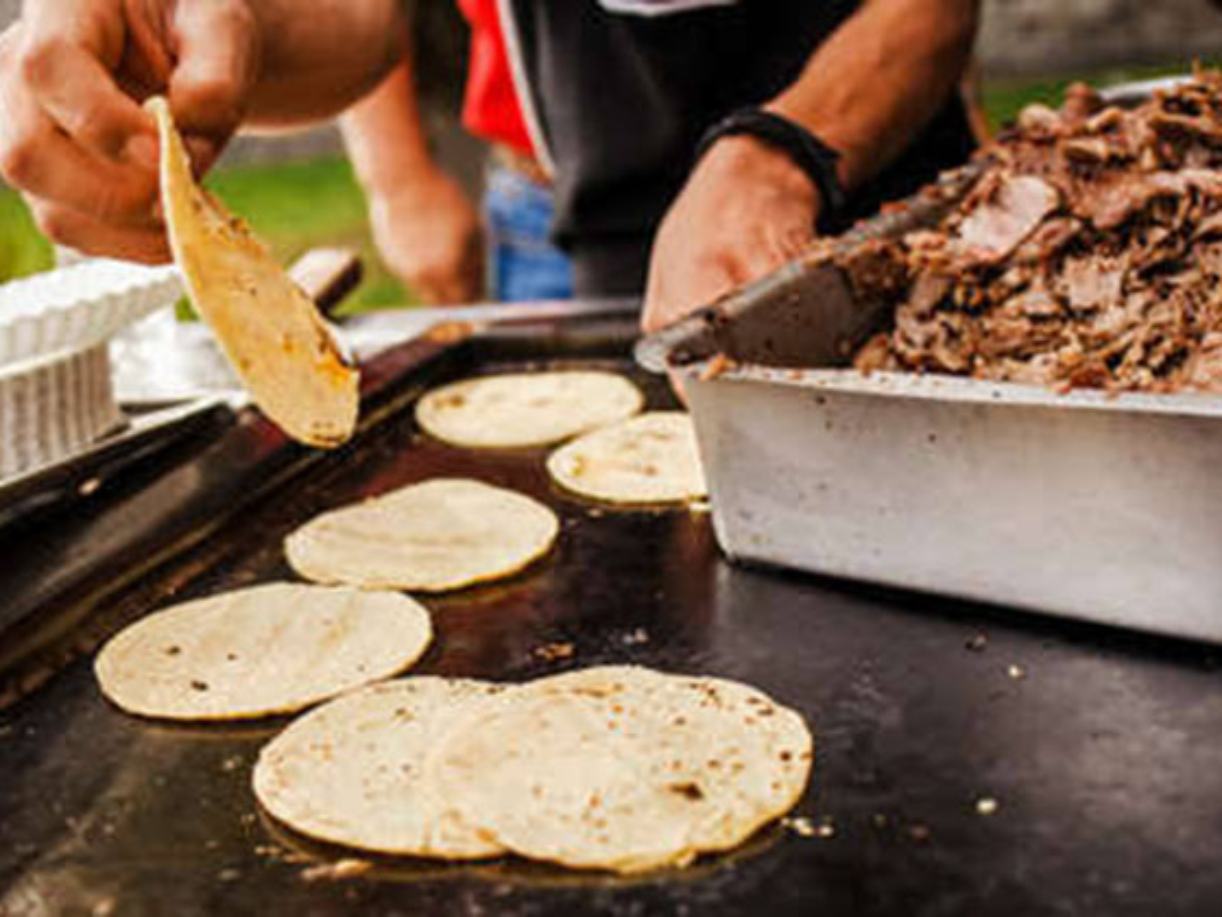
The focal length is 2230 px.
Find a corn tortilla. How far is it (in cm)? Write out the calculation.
Pixel: (623, 767)
Endpoints: (430, 776), (810, 763)
Size in the image = √((810 − 430)² + (776 − 763)²) = 380 px
True size ≈ 14.0 cm
Depth = focal length × true size ÷ size in the image = 2230 × 14.0 ÷ 380 = 82.2 cm
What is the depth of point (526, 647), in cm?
92.4
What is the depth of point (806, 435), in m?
0.905
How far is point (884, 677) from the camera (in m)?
0.866
